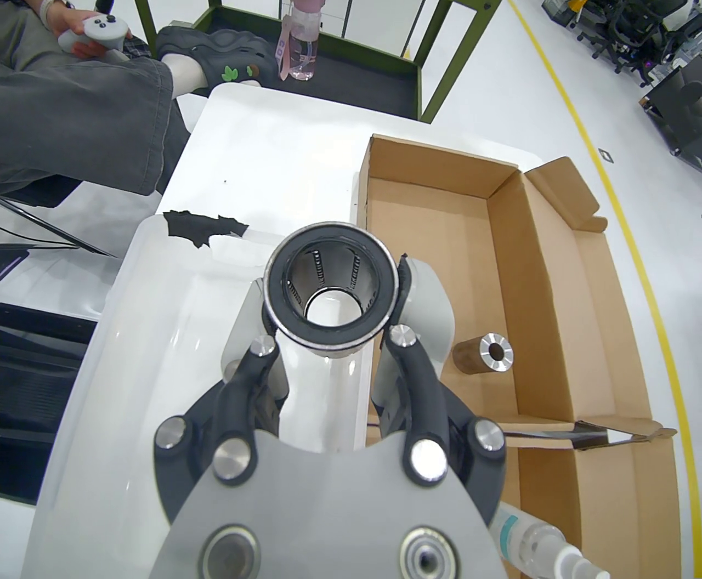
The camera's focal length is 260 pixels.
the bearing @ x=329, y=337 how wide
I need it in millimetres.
55
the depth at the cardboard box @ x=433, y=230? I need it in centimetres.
36.4
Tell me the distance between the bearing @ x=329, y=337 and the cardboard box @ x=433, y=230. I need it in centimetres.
30.7
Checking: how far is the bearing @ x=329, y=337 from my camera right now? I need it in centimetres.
10.3
